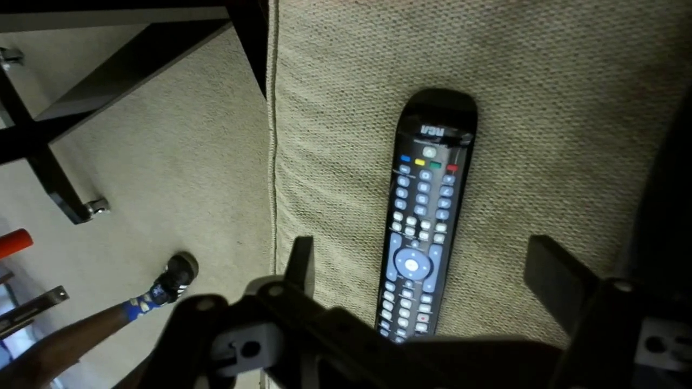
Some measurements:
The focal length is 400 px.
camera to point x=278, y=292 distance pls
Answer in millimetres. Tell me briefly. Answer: The z-distance from the camera to point x=278, y=292 is 114 mm.
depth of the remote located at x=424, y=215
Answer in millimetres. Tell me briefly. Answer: The remote located at x=424, y=215 sits 244 mm from the camera.
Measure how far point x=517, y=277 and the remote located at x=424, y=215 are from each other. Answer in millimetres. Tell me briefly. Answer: Straight-line distance, point x=517, y=277 to the remote located at x=424, y=215: 75 mm.
